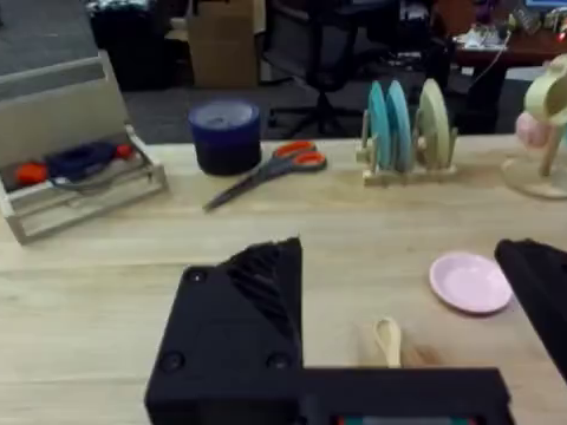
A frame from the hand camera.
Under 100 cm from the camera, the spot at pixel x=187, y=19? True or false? False.
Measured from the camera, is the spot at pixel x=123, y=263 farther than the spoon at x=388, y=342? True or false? True.
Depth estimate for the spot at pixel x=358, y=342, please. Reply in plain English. The spot at pixel x=358, y=342 appears at a camera distance of 38 cm.
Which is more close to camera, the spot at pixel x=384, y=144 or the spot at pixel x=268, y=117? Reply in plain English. Of the spot at pixel x=384, y=144 and the spot at pixel x=268, y=117, the one in front from the camera's view is the spot at pixel x=384, y=144.
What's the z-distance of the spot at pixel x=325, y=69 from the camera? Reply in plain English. The spot at pixel x=325, y=69 lies at roughly 206 cm from the camera.
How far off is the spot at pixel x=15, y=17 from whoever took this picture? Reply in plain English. The z-distance from the camera to the spot at pixel x=15, y=17 is 472 cm.
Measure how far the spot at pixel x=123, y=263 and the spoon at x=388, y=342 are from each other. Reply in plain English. The estimated distance from the spoon at x=388, y=342 to the spot at pixel x=123, y=263 is 29 cm.
